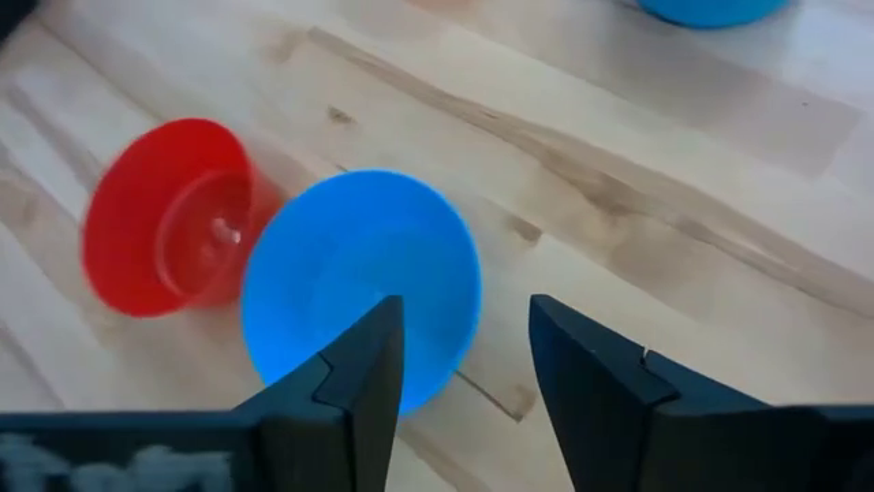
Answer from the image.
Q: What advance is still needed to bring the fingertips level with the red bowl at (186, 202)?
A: Approx. 198 mm.
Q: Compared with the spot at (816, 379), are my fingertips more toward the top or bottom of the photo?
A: Top.
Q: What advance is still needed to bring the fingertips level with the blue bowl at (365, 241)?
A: Approx. 146 mm.
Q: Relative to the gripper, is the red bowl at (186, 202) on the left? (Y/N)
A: Y.
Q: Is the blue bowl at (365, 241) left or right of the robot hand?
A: Left!
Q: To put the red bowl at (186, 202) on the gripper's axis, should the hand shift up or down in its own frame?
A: Down.
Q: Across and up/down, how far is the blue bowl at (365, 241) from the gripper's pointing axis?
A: 51 mm to the left; 34 mm down.
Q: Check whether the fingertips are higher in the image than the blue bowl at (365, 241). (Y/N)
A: N.
